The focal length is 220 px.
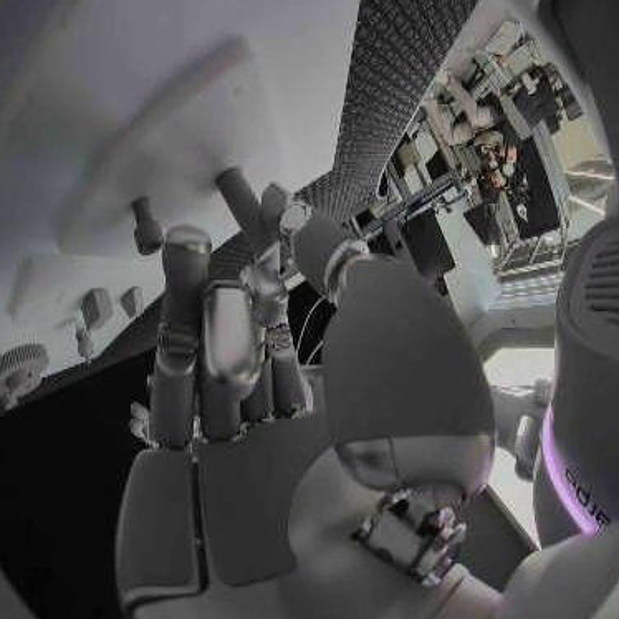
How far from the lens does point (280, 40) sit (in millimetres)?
58

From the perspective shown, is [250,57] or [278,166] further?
[278,166]

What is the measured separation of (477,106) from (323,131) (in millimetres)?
2354

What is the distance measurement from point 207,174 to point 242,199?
0.023 meters

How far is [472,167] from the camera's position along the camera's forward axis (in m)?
1.914

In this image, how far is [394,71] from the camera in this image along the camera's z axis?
0.112 meters

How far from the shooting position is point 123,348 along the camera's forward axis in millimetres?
298

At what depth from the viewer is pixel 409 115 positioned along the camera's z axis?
7.40 inches

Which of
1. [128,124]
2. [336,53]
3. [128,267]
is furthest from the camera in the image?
[128,267]

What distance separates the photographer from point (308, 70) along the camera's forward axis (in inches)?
3.11

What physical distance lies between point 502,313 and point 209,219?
400.3 centimetres

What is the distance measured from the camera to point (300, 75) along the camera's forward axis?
80mm

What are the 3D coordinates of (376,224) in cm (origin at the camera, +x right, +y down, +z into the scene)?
(34.7, -34.9, 107.4)

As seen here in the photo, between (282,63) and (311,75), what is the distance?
0.83 inches

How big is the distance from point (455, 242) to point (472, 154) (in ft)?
4.109

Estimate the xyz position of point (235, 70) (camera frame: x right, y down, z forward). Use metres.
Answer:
(-0.027, -0.069, 0.059)

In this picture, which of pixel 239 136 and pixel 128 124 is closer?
pixel 128 124

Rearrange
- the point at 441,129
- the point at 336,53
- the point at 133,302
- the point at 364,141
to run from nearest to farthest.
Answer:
the point at 336,53 < the point at 133,302 < the point at 364,141 < the point at 441,129

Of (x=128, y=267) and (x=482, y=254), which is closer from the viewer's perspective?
(x=128, y=267)

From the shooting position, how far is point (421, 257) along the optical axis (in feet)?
3.619

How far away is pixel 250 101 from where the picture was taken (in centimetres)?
7.7

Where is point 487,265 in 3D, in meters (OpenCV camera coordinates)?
(2.829, -0.501, 2.826)
